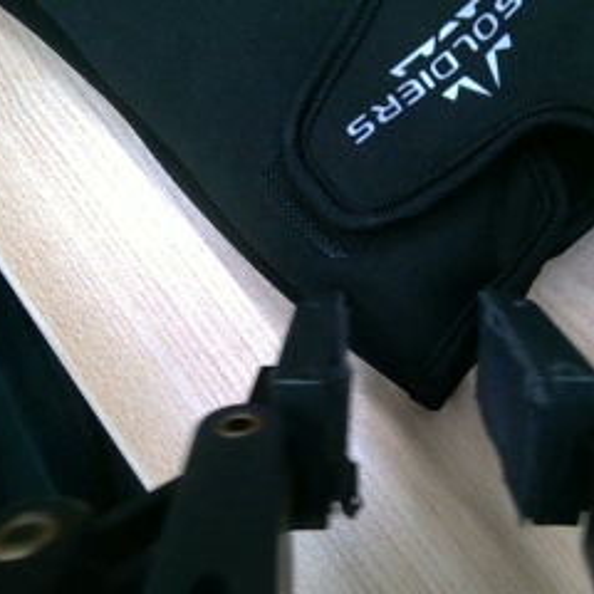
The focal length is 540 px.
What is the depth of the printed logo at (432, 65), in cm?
10.5
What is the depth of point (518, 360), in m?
0.074
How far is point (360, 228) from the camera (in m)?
0.105
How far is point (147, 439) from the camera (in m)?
0.132
